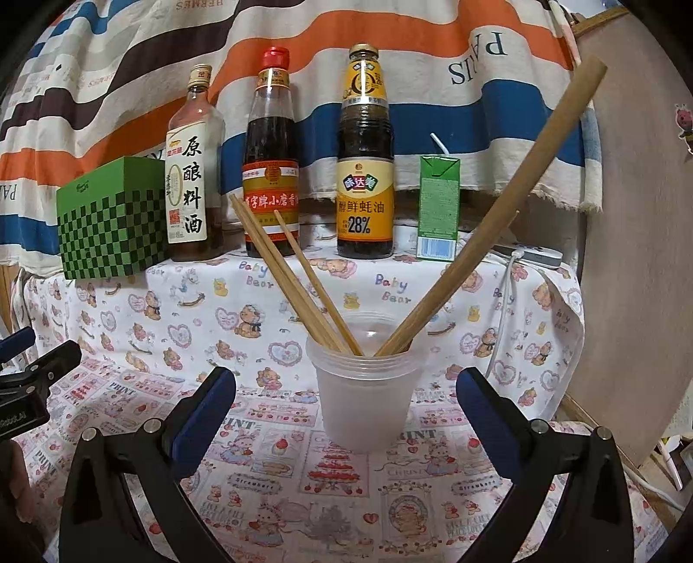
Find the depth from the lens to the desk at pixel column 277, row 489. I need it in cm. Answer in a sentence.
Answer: Seen from the camera, the desk at pixel column 277, row 489 lies at a depth of 15.8 centimeters.
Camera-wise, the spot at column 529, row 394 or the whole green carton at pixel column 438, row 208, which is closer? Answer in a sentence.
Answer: When the spot at column 529, row 394 and the whole green carton at pixel column 438, row 208 are compared by distance to the camera, the closer is the whole green carton at pixel column 438, row 208.
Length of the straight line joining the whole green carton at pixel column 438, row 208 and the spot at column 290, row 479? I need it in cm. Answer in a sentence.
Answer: The estimated distance from the spot at column 290, row 479 to the whole green carton at pixel column 438, row 208 is 27.9 centimeters.
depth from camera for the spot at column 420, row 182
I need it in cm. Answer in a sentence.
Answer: Along the camera's viewing axis, the spot at column 420, row 182 is 24.2 centimeters out.
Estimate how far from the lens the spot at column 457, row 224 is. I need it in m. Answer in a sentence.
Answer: In camera coordinates, the spot at column 457, row 224 has a depth of 0.245 meters.
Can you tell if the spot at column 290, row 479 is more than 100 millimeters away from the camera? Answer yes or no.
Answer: yes
